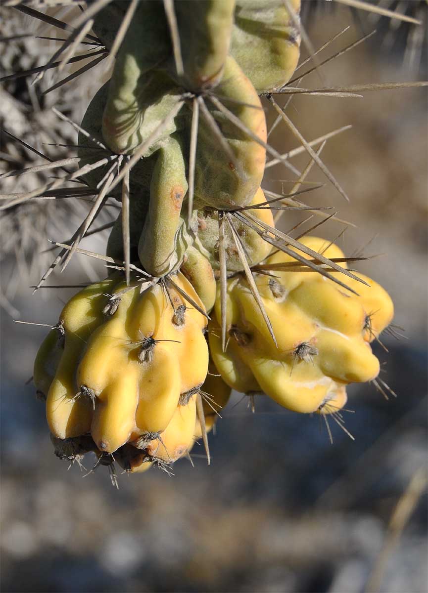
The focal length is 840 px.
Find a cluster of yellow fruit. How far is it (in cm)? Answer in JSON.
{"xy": [164, 356], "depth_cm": 14.1}
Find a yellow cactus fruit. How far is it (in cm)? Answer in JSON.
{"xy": [123, 360], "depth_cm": 14.1}
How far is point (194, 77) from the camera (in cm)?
12.0
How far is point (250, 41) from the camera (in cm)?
12.7
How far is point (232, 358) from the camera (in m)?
0.161
